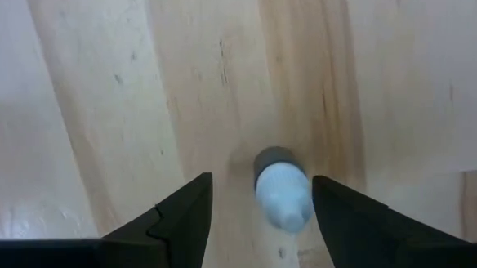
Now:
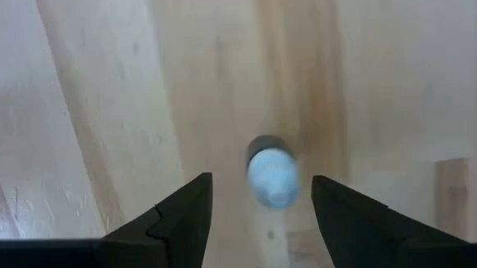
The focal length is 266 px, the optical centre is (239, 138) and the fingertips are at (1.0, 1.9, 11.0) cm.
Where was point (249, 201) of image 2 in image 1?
[258, 221]
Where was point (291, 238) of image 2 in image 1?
[303, 256]
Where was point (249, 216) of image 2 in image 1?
[259, 236]
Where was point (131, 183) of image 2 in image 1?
[130, 198]
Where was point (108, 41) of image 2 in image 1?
[104, 49]
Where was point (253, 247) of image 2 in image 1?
out of view
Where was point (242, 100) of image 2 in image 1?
[248, 109]
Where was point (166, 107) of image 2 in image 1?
[167, 117]
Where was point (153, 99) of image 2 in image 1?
[154, 109]
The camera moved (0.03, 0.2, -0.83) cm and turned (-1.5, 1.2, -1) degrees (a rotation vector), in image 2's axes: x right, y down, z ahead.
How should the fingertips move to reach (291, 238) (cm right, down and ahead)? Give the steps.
Same point in image 1: (303, 256)
Lens distortion: small, but the shift is too small to rely on once the turn is undone
Depth ≈ 13.3 cm
Right of the camera = (x − centre x) × depth / focal length = (291 − 239) × 13.3 / 266 = 2.6 cm
Down from the camera = (y − centre y) × depth / focal length = (238 − 138) × 13.3 / 266 = 5.0 cm
From the fingertips = (right, down, depth) − fingertips = (2.6, 5.0, 13.3) − (1.0, 1.9, 11.0) = (1.6, 3.1, 2.3) cm
Between the fingers? no
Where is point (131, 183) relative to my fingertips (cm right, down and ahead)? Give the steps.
Same point in image 1: (130, 198)
Lens distortion: small
Without the rotation = (130, 198) rotated by (1.5, -1.2, 1) degrees = (123, 189)
Shift in x = 123 − 131 = -8 px, too small to triangulate
Depth ≈ 12.7 cm
Right of the camera = (x − centre x) × depth / focal length = (131 − 239) × 12.7 / 266 = -5.2 cm
Down from the camera = (y − centre y) × depth / focal length = (183 − 138) × 12.7 / 266 = 2.1 cm
From the fingertips = (right, down, depth) − fingertips = (-5.2, 2.1, 12.7) − (1.0, 1.9, 11.0) = (-6.2, 0.2, 1.7) cm
Between the fingers? no
